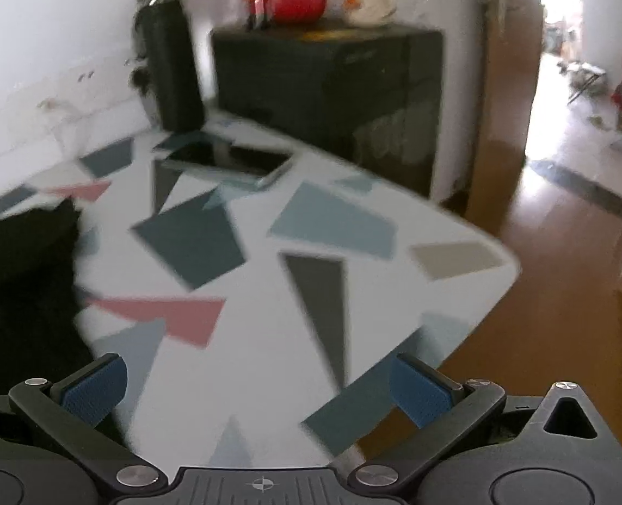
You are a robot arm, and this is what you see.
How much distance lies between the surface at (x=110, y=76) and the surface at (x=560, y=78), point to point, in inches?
178.6 inches
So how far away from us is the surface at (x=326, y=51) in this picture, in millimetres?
483 millimetres
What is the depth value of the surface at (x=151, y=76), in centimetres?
57.1 centimetres
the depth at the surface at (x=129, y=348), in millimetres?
293 millimetres
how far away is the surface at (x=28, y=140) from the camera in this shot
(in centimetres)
51.7 centimetres
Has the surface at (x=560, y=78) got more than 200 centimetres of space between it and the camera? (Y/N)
Y
